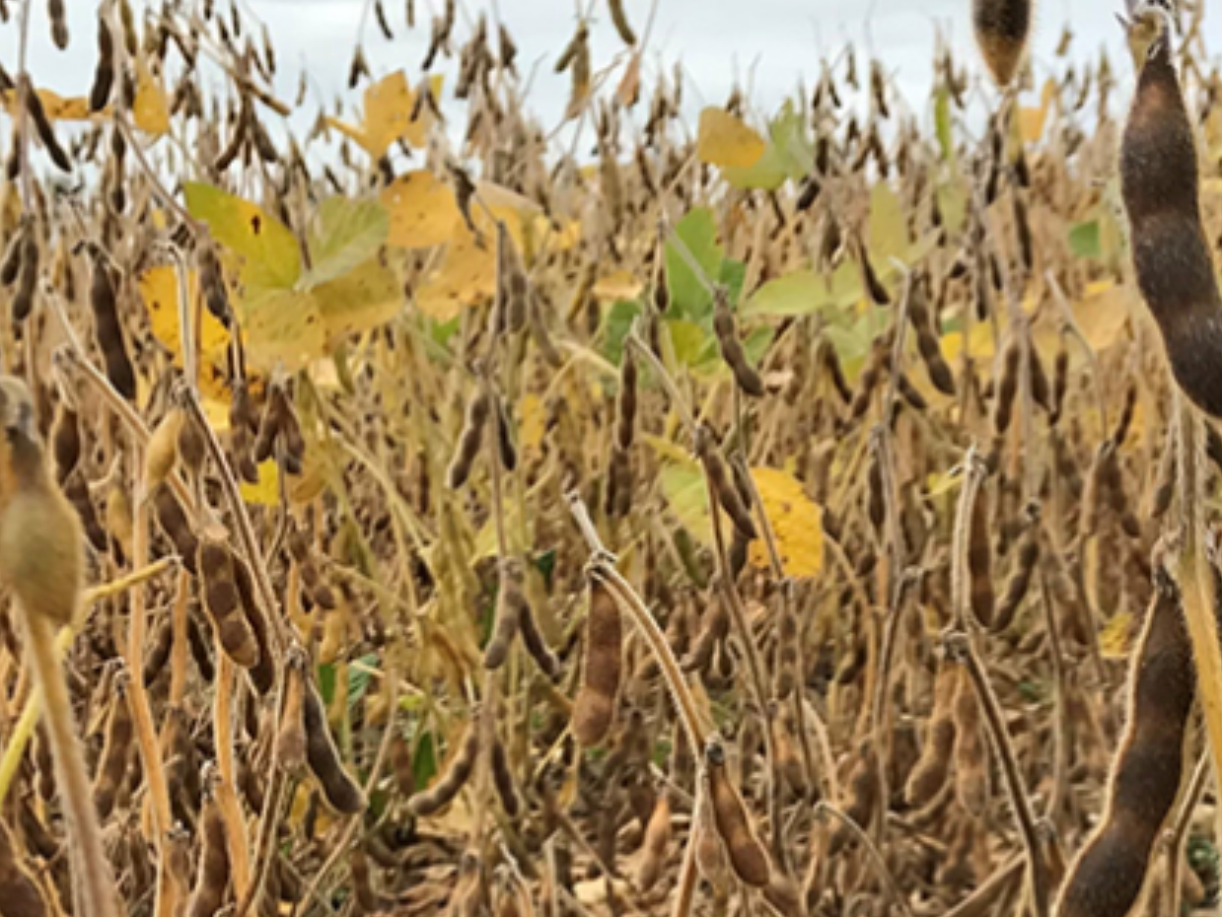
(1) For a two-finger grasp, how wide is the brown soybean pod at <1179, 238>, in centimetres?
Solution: The brown soybean pod at <1179, 238>: about 0.9 centimetres.
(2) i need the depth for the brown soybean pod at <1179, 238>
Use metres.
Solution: It's 0.413 metres away.
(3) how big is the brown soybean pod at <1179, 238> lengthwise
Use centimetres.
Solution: About 4.9 centimetres.
